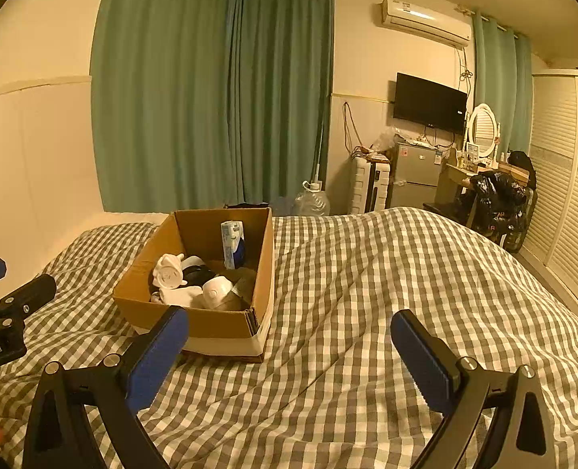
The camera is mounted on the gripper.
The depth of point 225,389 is 245 mm.
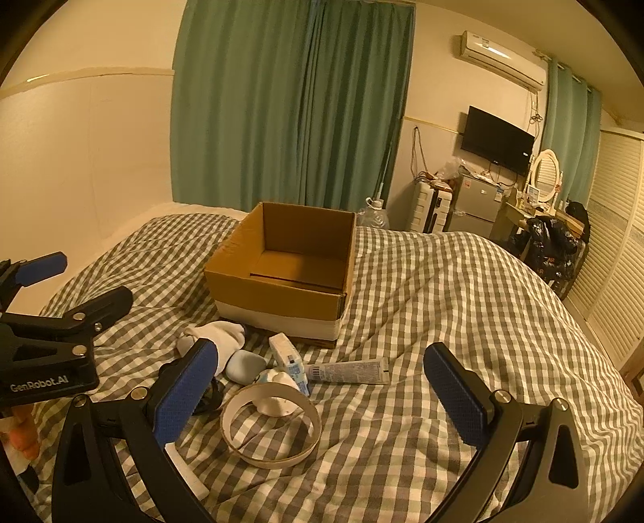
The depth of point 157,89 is 546 mm.
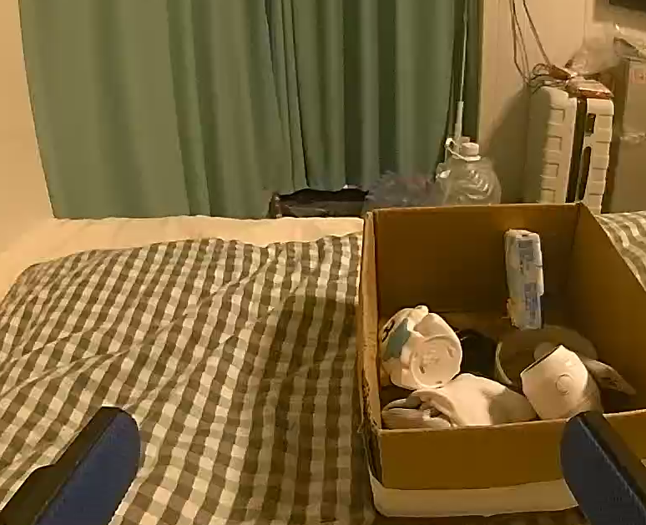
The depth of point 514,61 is 1989 mm.
